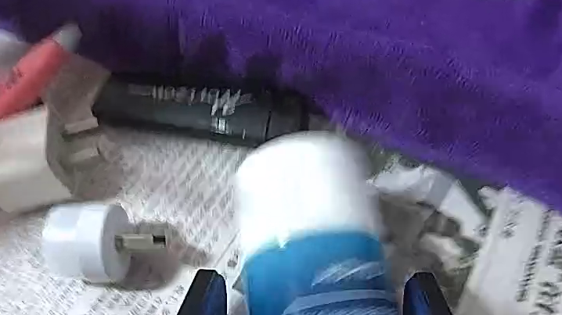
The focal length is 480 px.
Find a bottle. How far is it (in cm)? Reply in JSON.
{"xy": [328, 302], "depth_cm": 9.7}
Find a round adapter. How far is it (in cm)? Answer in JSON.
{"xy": [89, 243], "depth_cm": 12.1}
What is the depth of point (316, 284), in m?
0.100
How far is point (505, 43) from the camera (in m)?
0.171
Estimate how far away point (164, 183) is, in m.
0.154
